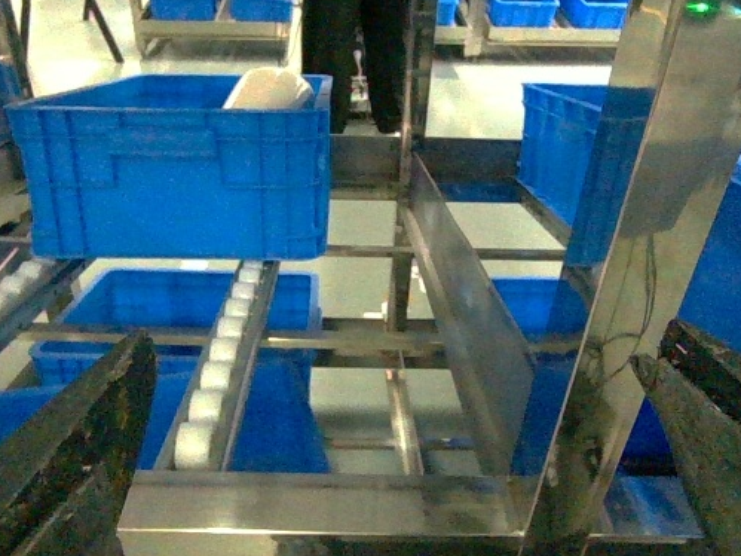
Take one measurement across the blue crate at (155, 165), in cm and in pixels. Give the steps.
Actual span ≈ 30.7 cm
Edge pixels: (24, 165), (328, 167)
Apparent span = √((328 − 24)² + (167 − 165)²) = 304 px
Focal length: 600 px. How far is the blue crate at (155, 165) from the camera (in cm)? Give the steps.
Depth = focal length × actual span / apparent span = 600 × 30.7 / 304 = 60.6 cm
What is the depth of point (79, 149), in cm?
59.4
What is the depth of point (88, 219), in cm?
62.1
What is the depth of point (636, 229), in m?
0.232
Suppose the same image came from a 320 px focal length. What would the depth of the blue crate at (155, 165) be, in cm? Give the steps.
Depth = focal length × actual span / apparent span = 320 × 30.7 / 304 = 32.3 cm
